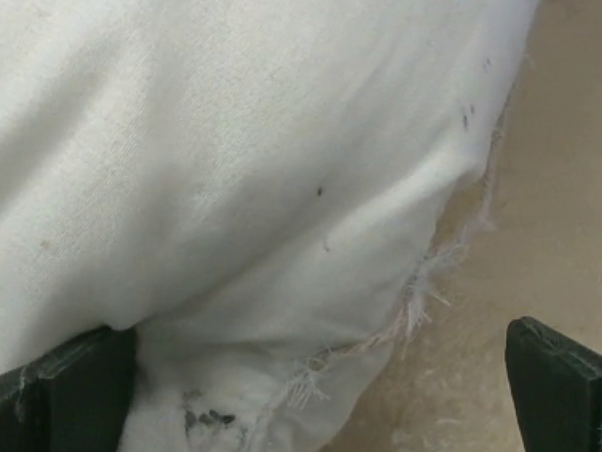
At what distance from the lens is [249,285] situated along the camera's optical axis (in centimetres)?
12.8

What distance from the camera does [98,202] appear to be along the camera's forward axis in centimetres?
11.4

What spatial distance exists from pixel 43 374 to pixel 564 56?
339mm

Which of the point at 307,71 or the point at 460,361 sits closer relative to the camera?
the point at 307,71

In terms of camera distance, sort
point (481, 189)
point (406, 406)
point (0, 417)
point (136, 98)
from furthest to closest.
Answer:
point (481, 189)
point (406, 406)
point (136, 98)
point (0, 417)

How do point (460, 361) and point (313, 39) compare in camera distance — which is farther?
point (460, 361)

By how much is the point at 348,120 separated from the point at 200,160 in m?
0.03

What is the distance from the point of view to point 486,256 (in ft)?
0.95

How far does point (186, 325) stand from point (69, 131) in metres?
0.04

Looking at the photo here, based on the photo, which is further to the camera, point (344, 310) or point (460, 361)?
point (460, 361)

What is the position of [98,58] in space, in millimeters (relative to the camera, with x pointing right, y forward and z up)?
(-37, 117, 30)

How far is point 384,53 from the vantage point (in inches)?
4.91

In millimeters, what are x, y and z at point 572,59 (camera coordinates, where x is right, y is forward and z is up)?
(155, 356, 94)

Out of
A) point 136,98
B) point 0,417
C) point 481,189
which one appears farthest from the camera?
point 481,189

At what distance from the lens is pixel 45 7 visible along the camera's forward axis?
12.1 cm

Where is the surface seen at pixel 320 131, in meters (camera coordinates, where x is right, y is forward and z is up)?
(0.004, 0.119, 0.018)

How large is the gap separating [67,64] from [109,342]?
0.181 ft

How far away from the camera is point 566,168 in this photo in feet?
1.04

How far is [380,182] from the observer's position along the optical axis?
12.8cm

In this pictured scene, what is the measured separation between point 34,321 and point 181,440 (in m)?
0.04

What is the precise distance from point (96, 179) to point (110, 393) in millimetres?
47

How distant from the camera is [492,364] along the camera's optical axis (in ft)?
0.86

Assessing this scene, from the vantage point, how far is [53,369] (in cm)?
10.9
